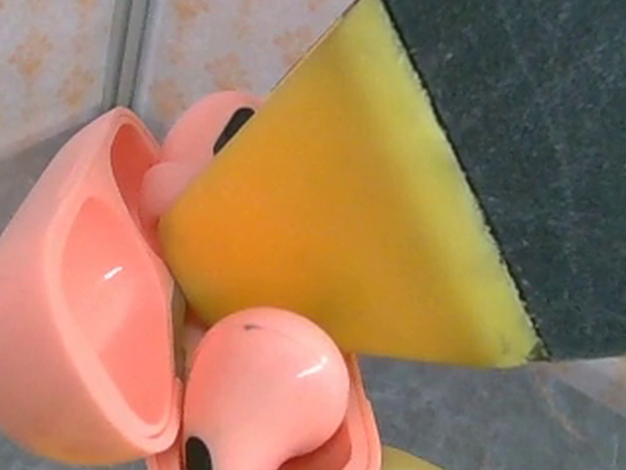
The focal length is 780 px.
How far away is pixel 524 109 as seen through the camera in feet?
0.21

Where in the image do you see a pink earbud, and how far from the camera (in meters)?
(265, 407), 0.067 meters

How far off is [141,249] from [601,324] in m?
0.05

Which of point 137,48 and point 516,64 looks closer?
point 516,64

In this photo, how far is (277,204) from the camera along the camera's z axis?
0.249 feet

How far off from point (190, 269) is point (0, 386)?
3.0 centimetres

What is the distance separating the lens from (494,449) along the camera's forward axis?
0.66m

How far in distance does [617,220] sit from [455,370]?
673mm

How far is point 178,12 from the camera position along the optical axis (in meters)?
0.84

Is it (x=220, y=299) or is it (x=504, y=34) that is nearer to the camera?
(x=504, y=34)

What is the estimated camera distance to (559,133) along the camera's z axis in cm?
6.5

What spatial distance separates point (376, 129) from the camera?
0.07 m

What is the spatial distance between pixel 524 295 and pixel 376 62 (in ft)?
0.08

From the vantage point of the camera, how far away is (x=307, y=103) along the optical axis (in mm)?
70

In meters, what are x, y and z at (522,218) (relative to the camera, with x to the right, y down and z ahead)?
(0.017, -0.001, 0.067)

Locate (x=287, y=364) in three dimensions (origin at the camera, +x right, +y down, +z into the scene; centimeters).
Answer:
(-0.2, 1.1, 6.8)

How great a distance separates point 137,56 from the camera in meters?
0.87

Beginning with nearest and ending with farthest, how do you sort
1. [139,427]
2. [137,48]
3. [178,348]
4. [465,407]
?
1. [139,427]
2. [178,348]
3. [465,407]
4. [137,48]

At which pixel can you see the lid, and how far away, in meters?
(62, 318), 0.056 meters
